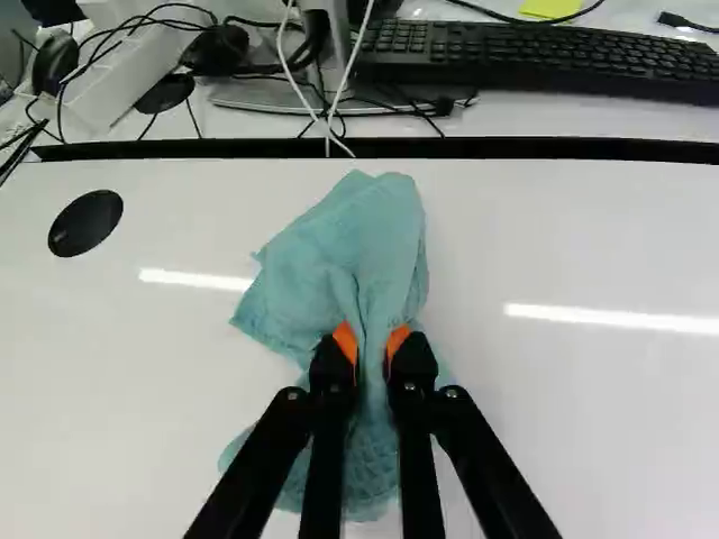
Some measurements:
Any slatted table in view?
no

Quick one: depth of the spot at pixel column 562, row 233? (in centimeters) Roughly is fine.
24cm

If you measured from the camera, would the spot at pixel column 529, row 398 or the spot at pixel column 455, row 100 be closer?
the spot at pixel column 529, row 398

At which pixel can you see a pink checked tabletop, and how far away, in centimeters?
not in view

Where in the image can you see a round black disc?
column 85, row 222

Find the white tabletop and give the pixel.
column 573, row 248

